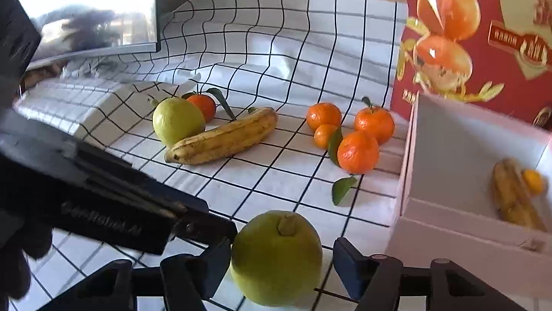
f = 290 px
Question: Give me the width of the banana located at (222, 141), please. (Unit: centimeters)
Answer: Something like 3.3 centimeters.

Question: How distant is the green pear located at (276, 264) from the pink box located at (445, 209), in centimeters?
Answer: Somewhere around 10.9 centimeters.

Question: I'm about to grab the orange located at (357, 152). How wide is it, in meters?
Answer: I'd estimate 0.042 meters.

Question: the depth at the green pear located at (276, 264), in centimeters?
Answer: That's 13.0 centimeters.

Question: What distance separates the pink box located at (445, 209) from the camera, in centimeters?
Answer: About 15.6 centimeters from the camera.

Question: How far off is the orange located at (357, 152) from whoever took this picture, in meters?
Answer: Looks like 0.269 meters.

